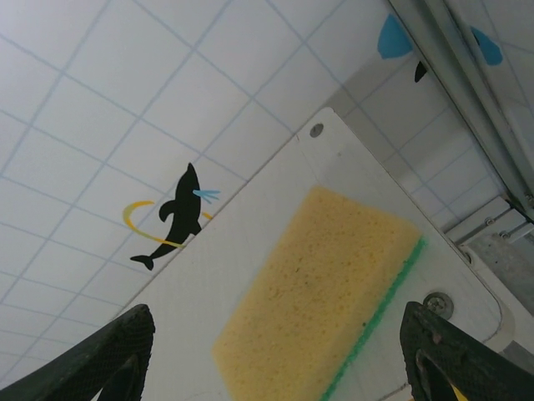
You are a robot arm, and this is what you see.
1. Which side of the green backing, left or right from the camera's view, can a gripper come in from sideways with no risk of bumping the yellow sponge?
right
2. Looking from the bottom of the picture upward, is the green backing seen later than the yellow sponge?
yes
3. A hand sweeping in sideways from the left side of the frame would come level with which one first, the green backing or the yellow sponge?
the yellow sponge
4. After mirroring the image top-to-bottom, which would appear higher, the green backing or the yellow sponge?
the yellow sponge
